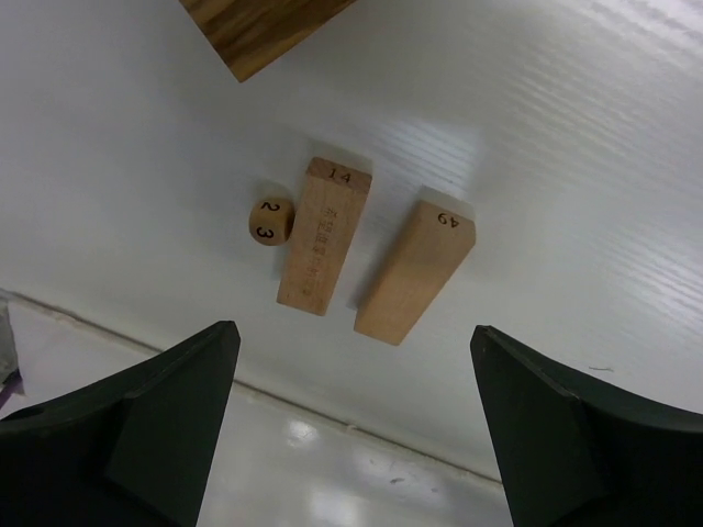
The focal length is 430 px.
**Can you estimate how far point (560, 505) is from point (159, 180) (inches)? Just the number.**
7.3

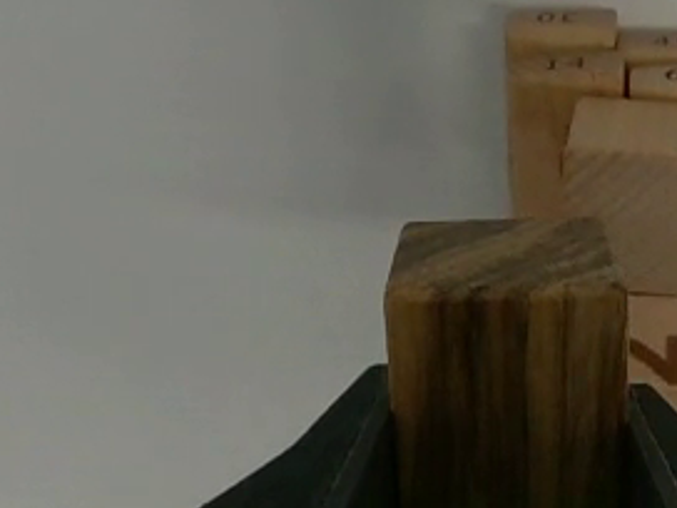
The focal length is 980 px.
**Can you estimate how far point (108, 242) is from point (145, 257) (inches)? Just the number.**
0.4

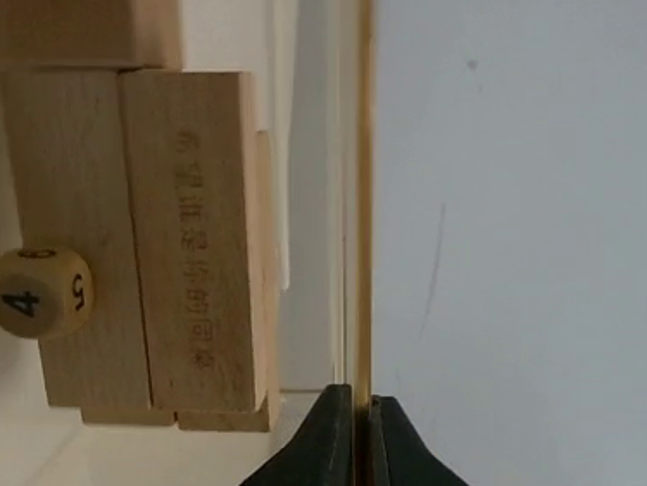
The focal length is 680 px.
**Can you estimate how far point (628, 164) is from point (577, 292) (inches)? Just the number.**
4.3

